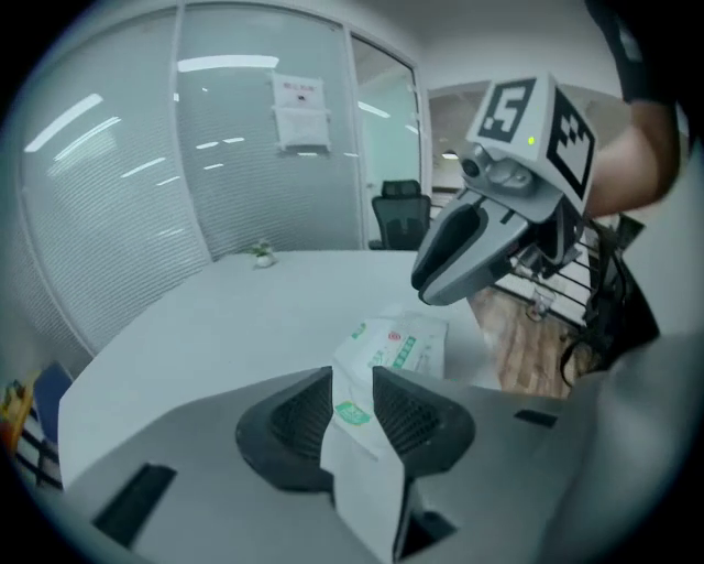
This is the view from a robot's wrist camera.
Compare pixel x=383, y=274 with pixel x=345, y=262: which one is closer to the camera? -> pixel x=383, y=274
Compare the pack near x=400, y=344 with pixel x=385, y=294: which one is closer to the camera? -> pack near x=400, y=344
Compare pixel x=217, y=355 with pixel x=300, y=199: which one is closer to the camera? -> pixel x=217, y=355
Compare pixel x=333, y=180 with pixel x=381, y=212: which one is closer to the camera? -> pixel x=333, y=180
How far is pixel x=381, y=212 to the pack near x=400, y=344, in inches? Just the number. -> 53.5
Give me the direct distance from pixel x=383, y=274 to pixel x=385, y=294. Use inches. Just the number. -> 3.6
